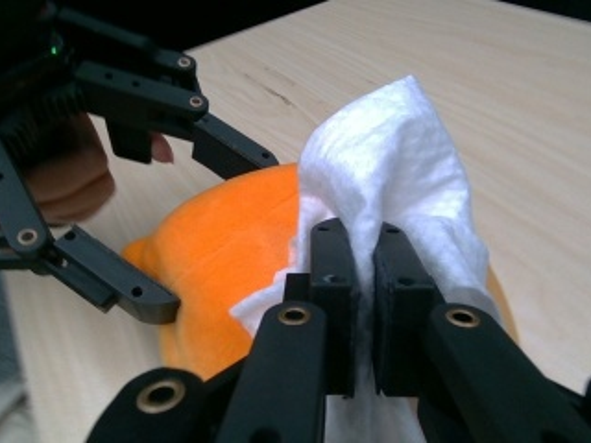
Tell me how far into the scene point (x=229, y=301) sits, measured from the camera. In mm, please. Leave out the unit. 113
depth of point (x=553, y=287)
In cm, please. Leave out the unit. 21
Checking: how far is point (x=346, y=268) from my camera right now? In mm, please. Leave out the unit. 77
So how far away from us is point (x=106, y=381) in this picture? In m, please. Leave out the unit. 0.21
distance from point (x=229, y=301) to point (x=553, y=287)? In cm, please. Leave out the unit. 19
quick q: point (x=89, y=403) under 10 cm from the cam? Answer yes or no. No.
